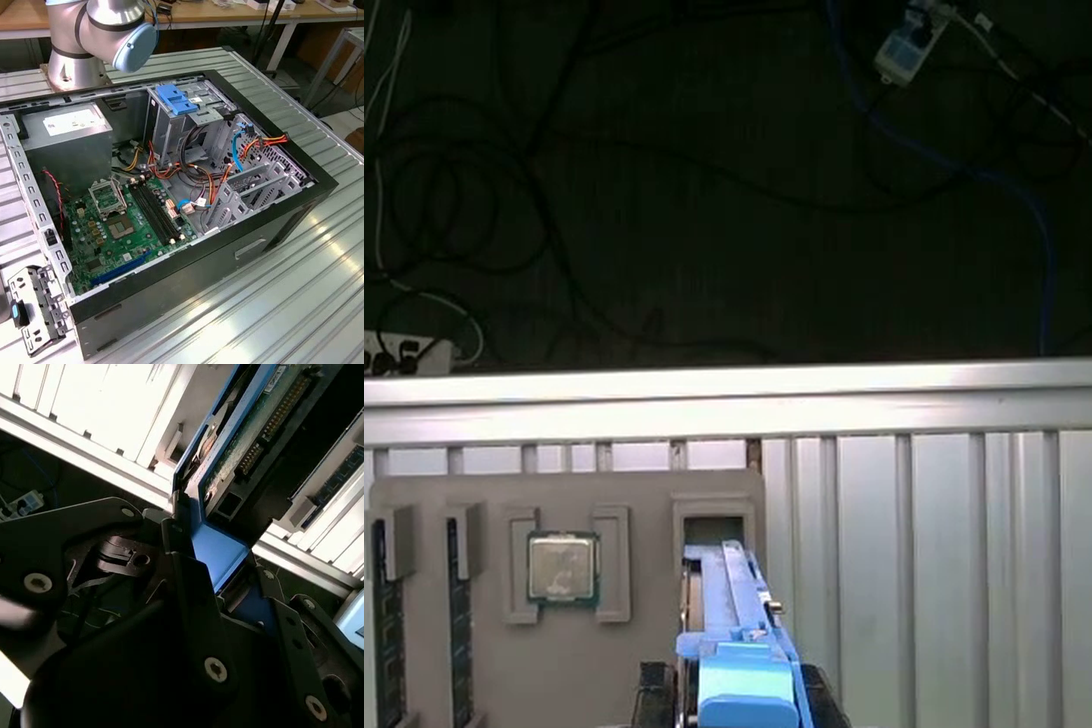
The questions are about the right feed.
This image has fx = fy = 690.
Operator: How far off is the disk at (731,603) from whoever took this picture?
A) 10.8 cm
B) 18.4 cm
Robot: B) 18.4 cm
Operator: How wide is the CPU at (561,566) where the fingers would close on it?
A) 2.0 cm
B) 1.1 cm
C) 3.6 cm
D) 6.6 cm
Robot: C) 3.6 cm
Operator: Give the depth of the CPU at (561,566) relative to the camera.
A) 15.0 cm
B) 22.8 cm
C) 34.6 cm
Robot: C) 34.6 cm
